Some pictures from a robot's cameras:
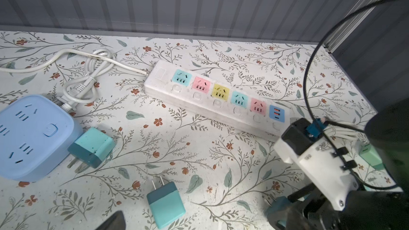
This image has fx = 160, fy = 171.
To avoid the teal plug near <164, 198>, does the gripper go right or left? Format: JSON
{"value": "right"}

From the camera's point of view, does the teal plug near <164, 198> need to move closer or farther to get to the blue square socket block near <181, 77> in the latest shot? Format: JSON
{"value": "farther"}

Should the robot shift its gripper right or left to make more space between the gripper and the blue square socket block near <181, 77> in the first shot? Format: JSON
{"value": "right"}

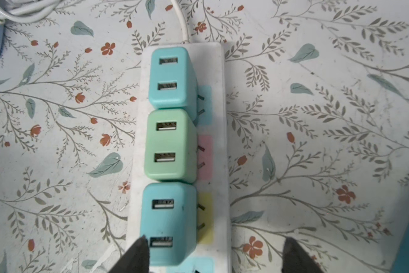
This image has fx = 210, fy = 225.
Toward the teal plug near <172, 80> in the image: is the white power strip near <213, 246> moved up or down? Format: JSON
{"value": "up"}

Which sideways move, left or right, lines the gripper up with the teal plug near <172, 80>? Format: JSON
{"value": "left"}

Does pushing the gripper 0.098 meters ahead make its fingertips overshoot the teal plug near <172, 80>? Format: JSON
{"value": true}

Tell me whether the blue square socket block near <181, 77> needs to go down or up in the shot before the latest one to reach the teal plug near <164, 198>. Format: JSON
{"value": "down"}

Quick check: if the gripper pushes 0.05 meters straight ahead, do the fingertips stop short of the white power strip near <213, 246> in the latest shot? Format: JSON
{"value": false}

